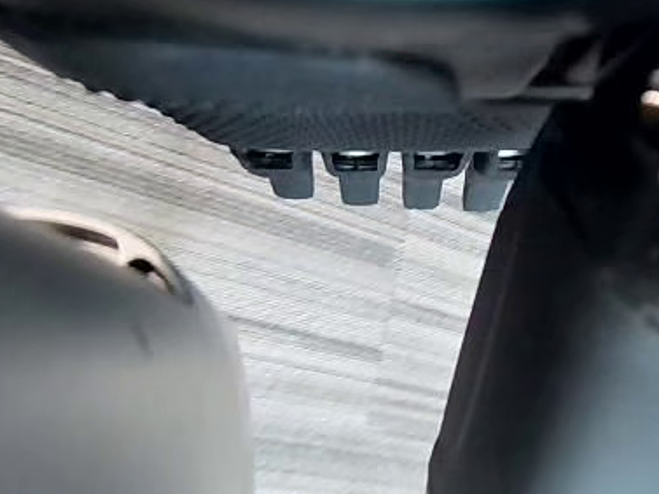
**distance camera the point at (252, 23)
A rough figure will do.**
About 0.04 m

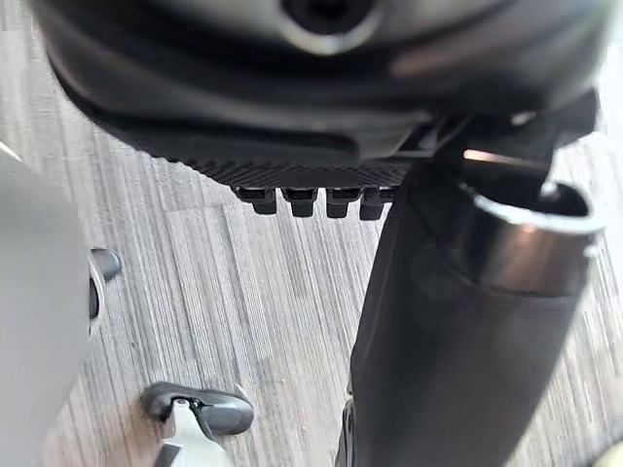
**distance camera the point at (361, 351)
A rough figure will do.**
About 0.07 m

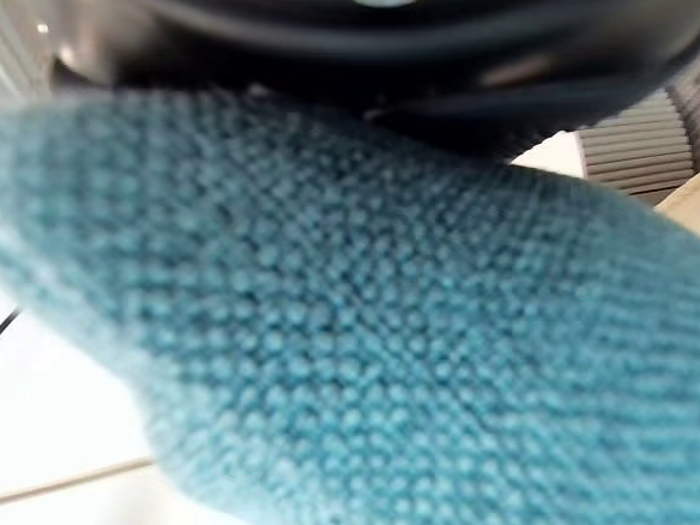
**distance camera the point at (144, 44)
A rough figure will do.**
About 0.05 m

